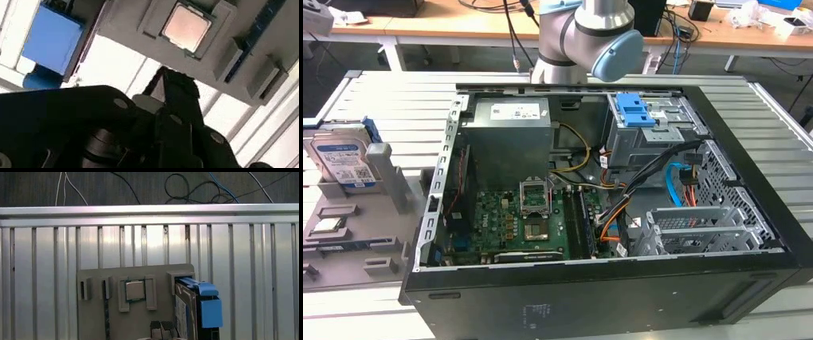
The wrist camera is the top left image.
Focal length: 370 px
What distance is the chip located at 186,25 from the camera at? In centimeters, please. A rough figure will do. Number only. 30
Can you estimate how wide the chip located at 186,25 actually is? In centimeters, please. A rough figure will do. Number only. 3
